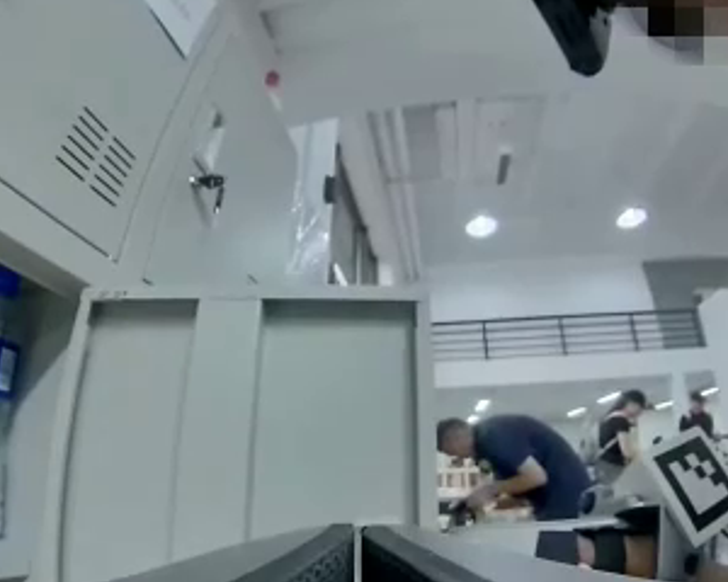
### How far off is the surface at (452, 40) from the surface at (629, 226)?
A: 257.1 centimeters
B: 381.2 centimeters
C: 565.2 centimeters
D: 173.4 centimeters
C

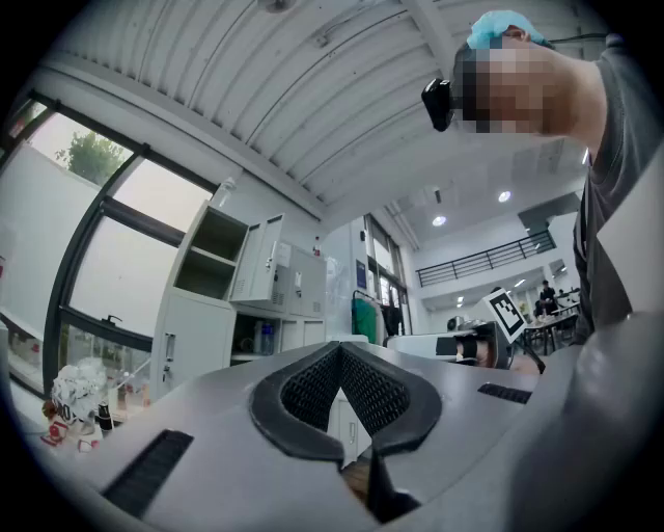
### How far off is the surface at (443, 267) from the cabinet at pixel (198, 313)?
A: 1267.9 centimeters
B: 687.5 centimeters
B

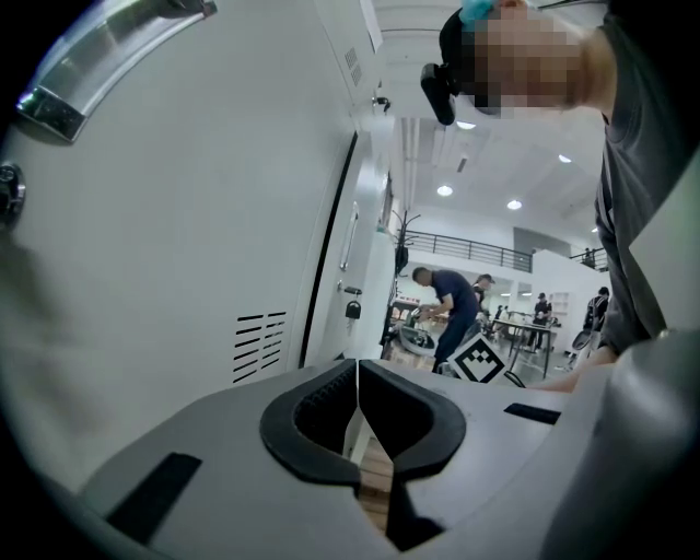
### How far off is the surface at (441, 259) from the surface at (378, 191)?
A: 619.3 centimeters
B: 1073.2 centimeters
A

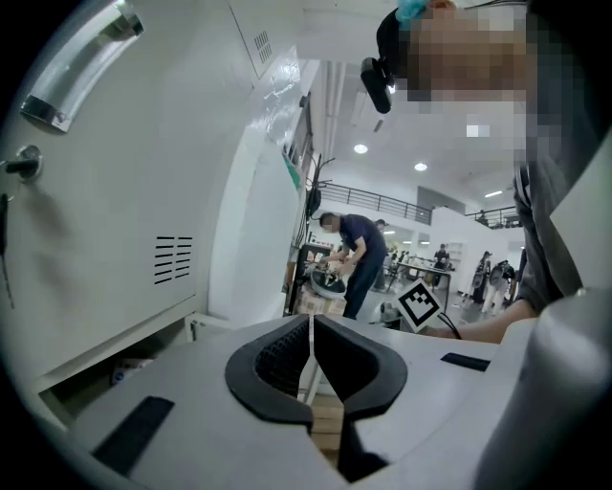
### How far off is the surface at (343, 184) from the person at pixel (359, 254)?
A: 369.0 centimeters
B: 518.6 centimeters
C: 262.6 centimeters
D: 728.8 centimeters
B

